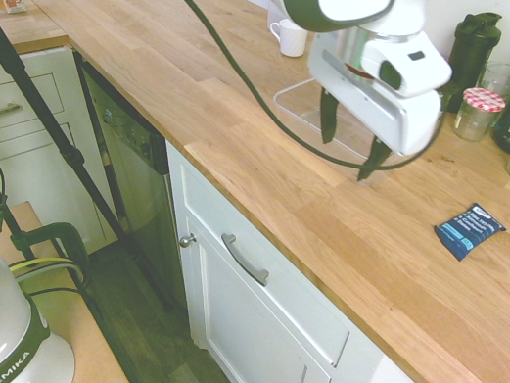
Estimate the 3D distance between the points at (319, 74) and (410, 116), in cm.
16.6
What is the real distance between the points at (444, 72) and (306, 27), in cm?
15.9
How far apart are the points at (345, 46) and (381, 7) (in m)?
0.090
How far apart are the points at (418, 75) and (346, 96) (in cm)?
12.0
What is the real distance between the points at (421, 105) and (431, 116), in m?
0.022
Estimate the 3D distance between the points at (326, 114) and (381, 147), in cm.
11.1
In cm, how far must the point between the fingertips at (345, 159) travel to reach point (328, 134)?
4.4
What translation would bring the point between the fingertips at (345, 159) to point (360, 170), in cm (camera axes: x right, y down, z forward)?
1.5, 1.5, -4.4
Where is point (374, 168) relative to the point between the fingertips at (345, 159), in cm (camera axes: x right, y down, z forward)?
3.4, 1.2, -4.6
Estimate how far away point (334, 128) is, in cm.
57.2
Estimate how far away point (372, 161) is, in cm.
49.3
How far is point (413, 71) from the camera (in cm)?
38.3
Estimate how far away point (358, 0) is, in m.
0.319
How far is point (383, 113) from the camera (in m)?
0.438
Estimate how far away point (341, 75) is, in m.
0.482
